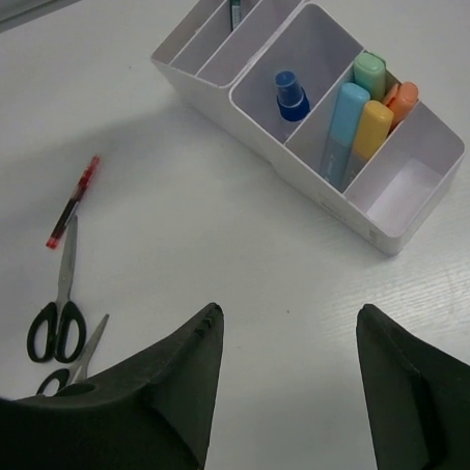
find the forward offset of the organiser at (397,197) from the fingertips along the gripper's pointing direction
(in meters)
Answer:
0.200
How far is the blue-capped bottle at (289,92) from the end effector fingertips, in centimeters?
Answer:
18.7
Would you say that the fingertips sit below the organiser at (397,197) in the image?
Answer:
yes
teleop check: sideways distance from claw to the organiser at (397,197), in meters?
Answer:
0.097 to the right
